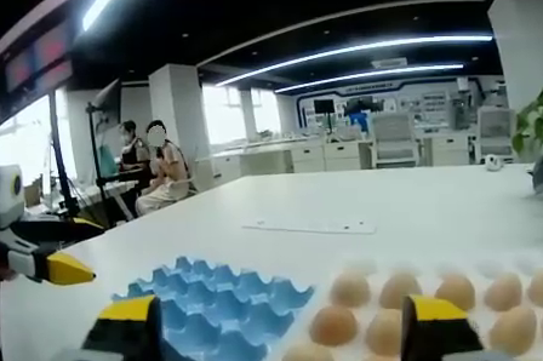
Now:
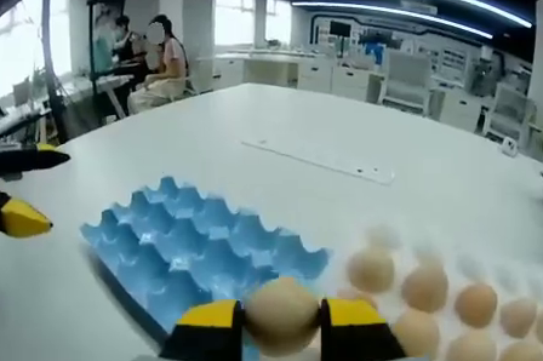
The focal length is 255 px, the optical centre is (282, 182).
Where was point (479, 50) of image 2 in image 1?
[455, 83]
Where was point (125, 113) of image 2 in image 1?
[134, 216]
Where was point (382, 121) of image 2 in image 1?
[368, 182]
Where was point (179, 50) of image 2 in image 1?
[178, 153]
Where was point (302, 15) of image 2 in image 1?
[287, 101]
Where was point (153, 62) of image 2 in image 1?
[155, 167]
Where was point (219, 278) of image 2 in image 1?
[227, 317]
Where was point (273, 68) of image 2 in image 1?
[268, 159]
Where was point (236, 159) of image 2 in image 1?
[239, 239]
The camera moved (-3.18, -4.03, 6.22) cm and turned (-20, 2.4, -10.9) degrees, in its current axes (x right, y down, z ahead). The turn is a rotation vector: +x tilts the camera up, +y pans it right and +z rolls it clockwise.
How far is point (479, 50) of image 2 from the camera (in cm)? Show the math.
In image 1: (455, 83)
Lens distortion: too large to triangulate
Depth ≈ 440.6 cm
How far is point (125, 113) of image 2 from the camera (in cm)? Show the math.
In image 1: (134, 216)
Lens distortion: too large to triangulate
Depth ≈ 190.1 cm
